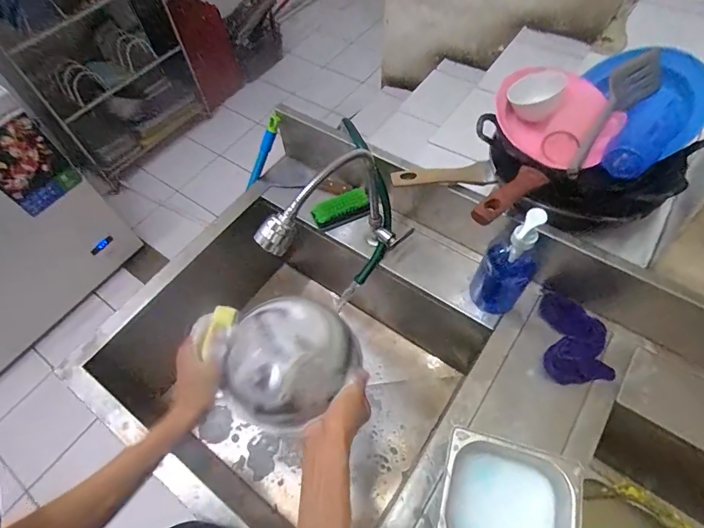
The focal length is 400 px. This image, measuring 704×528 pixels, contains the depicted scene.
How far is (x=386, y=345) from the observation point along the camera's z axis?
1055mm

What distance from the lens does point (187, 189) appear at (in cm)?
229.3

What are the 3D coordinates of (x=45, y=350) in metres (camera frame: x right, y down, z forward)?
(-1.322, 0.371, 1.738)

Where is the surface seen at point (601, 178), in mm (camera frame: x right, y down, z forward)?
(393, -134, 636)

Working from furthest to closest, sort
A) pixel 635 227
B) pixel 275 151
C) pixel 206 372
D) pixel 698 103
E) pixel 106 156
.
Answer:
pixel 106 156 > pixel 275 151 > pixel 635 227 > pixel 698 103 > pixel 206 372

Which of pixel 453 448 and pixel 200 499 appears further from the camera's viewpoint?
pixel 200 499

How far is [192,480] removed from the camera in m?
0.659

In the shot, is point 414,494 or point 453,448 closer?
point 453,448

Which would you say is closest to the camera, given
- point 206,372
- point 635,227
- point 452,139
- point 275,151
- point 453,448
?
point 206,372

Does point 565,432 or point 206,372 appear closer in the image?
point 206,372

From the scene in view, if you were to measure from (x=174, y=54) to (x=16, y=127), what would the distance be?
0.924 m

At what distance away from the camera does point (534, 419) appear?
69.3cm

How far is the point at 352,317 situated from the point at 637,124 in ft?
2.392

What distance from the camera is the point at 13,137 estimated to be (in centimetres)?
138.9

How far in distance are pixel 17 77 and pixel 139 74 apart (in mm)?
536

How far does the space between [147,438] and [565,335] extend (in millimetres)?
672

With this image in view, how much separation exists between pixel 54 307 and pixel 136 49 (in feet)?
4.554

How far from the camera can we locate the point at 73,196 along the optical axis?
1.596 m

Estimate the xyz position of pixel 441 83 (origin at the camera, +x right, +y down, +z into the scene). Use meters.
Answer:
(0.357, -0.717, 1.606)

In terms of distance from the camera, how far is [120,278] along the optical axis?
187.3 cm

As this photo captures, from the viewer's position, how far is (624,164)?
0.622 m

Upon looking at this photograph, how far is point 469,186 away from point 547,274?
0.239 metres

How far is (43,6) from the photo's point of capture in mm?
1783
